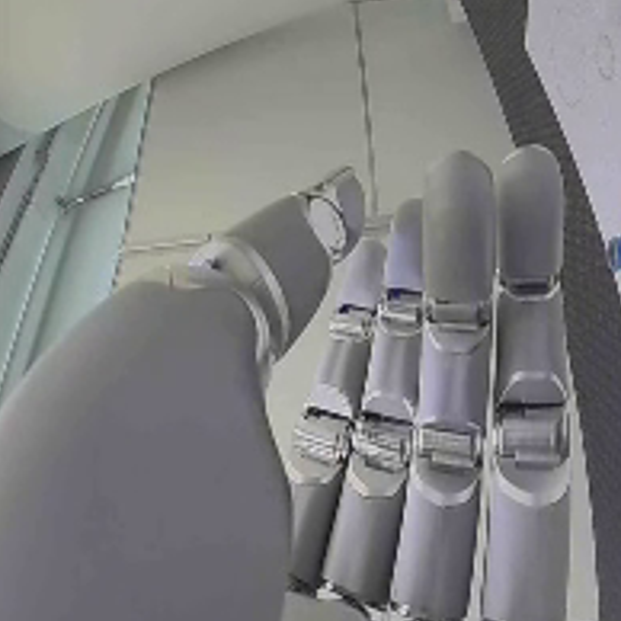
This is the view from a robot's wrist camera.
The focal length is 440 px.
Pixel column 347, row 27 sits 1.43 m from the camera.
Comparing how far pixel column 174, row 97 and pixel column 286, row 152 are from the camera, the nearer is pixel column 286, row 152.
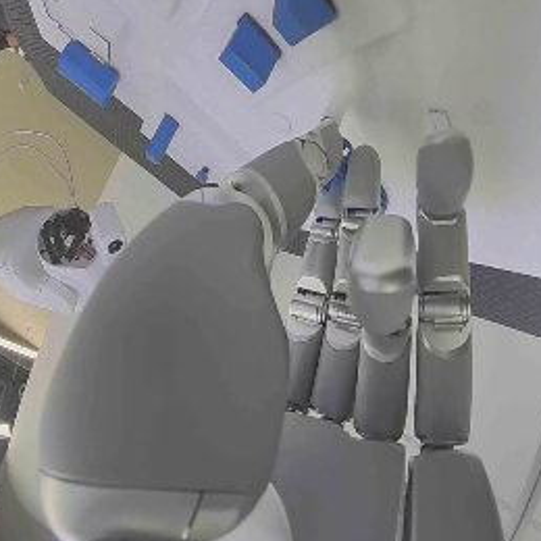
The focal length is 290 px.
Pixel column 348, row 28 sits 0.09 m from the camera.
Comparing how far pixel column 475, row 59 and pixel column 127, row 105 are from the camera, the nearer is pixel column 475, row 59.
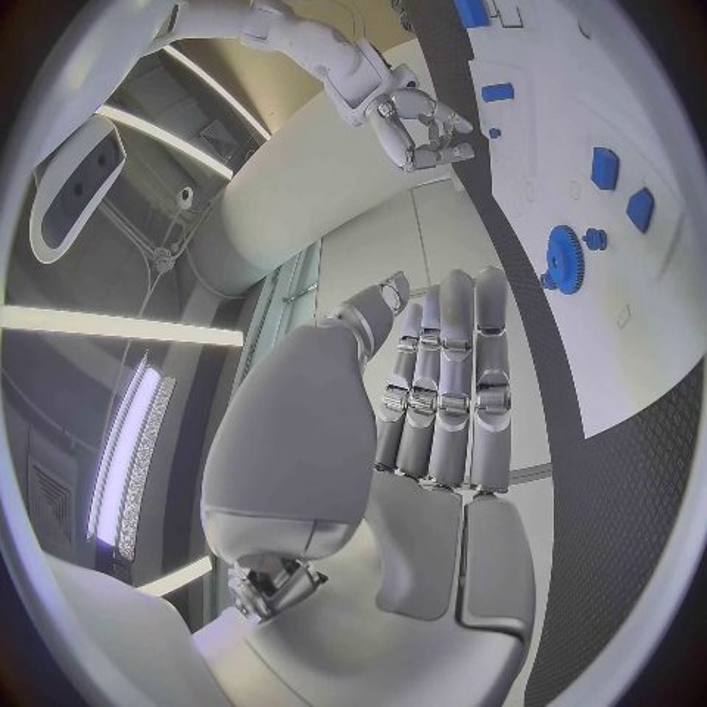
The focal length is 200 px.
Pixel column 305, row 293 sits 1.65 m from the camera.
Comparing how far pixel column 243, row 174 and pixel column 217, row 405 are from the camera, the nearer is pixel column 243, row 174.
